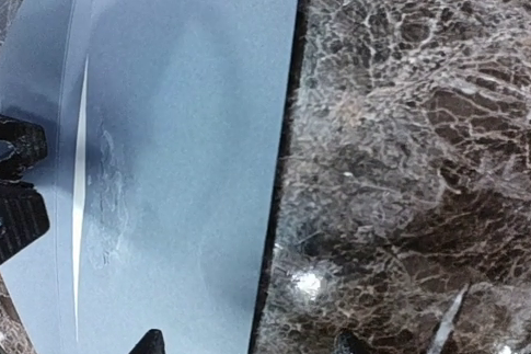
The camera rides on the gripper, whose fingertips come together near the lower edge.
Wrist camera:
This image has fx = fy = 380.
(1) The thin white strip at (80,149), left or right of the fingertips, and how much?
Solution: 3 inches left.
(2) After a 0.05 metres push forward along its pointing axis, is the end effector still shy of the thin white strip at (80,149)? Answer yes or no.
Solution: Yes.
